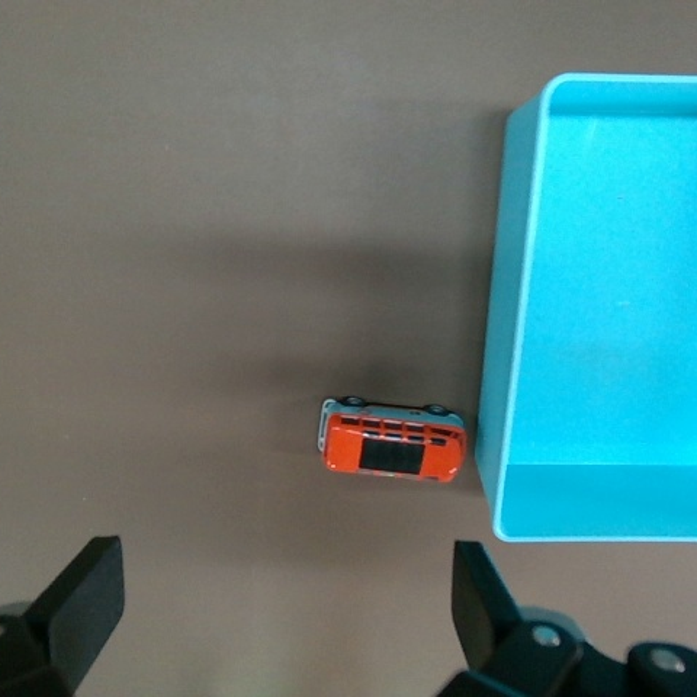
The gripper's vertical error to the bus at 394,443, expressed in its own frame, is 4 cm down.
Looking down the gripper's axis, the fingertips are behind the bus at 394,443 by 26 cm.
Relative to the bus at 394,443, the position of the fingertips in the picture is lower.
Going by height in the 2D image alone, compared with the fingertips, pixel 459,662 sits lower.
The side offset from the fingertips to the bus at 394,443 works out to 6 cm to the right.
